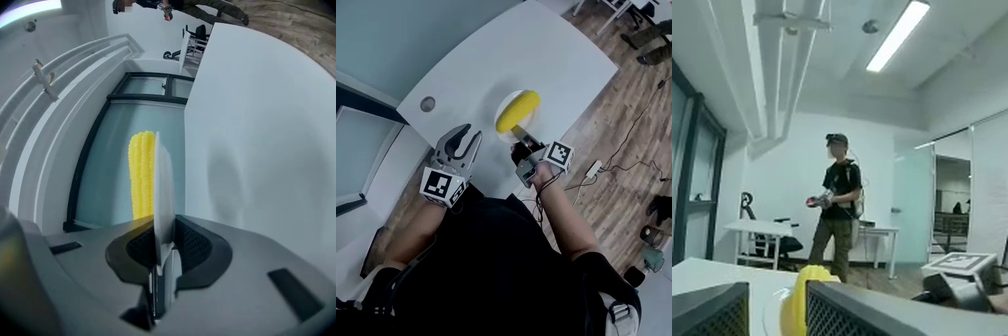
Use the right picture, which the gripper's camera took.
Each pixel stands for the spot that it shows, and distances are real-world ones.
[request] The point at (845, 28) is how far from the point at (978, 181)?
[reply] About 2.51 metres, straight-line.
[request] how far away is the point at (685, 261) from the camera in this shot
[reply] That's 0.59 metres.
[request] From this vantage point, how far off is the point at (739, 198)?
[reply] Roughly 2.03 metres from the viewpoint.
[request] Of the point at (690, 48) and the point at (978, 181), which has the smaller depth?
[reply] the point at (690, 48)
[request] What is the Euclidean distance between the point at (690, 48) and the point at (685, 261)?
[reply] ~0.97 metres
[request] What's the straight distance from the point at (858, 81) over to the point at (707, 94)?
[reply] Estimated: 2.75 metres.
[request] Give me the range from the camera to the point at (707, 94).
[reply] About 1.27 metres from the camera.
